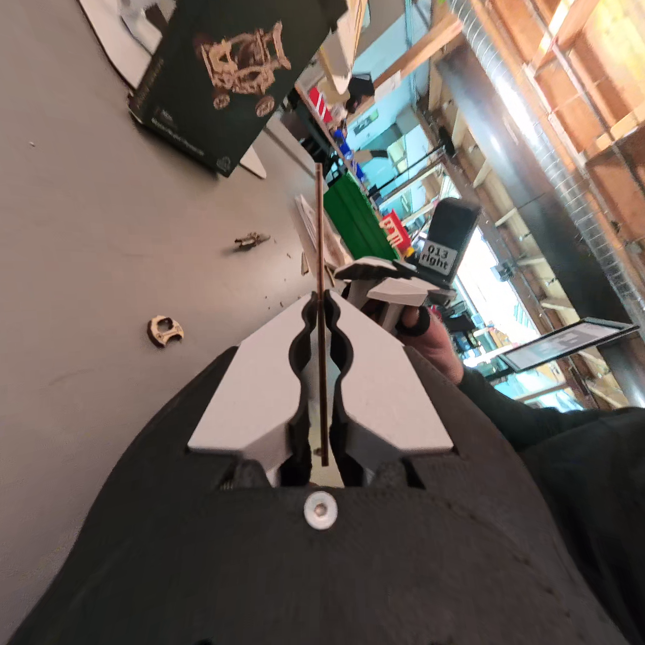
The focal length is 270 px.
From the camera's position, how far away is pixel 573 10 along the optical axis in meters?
2.576

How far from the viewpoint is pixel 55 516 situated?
85mm

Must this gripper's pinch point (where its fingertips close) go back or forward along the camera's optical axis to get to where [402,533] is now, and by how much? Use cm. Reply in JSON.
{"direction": "back", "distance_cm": 10.6}

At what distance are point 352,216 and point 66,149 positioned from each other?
0.645m

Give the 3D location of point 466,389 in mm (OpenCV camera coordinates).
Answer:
(185, 86, 348)

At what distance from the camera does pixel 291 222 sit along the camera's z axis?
43.3 cm

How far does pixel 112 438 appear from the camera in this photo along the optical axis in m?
0.106

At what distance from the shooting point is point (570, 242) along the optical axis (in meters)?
3.632

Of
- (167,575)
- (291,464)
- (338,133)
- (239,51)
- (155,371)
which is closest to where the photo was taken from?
(167,575)

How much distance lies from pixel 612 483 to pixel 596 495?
19 mm

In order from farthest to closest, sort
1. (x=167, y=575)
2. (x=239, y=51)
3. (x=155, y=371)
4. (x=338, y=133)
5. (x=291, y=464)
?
(x=338, y=133) → (x=239, y=51) → (x=291, y=464) → (x=155, y=371) → (x=167, y=575)

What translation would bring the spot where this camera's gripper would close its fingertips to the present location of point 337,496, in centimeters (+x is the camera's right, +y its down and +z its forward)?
(0.3, 4.8, -10.1)

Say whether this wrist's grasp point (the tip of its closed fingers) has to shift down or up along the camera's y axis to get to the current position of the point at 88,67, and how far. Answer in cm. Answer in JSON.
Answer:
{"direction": "up", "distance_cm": 17.2}

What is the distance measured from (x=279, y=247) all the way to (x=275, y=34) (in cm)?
18.5

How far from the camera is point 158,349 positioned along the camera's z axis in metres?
0.140

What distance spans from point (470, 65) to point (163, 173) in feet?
18.036

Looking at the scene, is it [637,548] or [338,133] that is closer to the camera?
[637,548]

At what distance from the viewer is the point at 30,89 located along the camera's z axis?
5.86 inches

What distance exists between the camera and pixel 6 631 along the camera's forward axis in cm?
6.9

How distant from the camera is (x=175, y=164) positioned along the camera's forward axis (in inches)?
9.17

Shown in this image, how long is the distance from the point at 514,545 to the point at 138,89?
1.040 ft

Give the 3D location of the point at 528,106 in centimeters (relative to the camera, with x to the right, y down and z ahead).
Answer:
(238.9, -251.0, 314.2)

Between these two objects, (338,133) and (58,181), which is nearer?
(58,181)

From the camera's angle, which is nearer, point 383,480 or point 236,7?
point 383,480

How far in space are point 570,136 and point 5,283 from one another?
16.982 feet

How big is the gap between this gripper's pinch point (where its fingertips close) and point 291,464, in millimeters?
114

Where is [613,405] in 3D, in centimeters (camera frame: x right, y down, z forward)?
(525.9, 149.6, 488.9)
